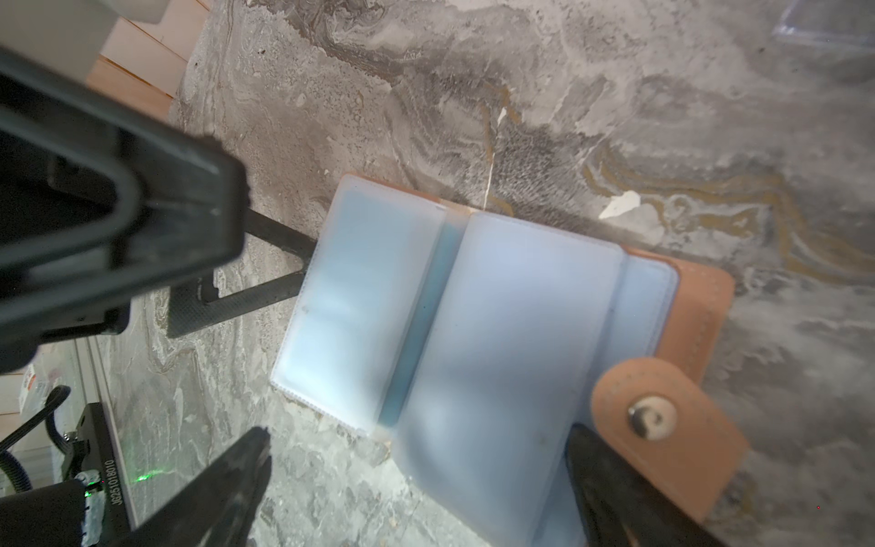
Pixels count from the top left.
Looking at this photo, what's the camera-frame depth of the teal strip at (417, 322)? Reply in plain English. Estimated at 4.6 in.
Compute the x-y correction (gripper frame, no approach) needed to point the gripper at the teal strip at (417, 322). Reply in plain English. The offset is 0.1 in left and 0.8 in up.
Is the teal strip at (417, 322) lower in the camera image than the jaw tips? No.
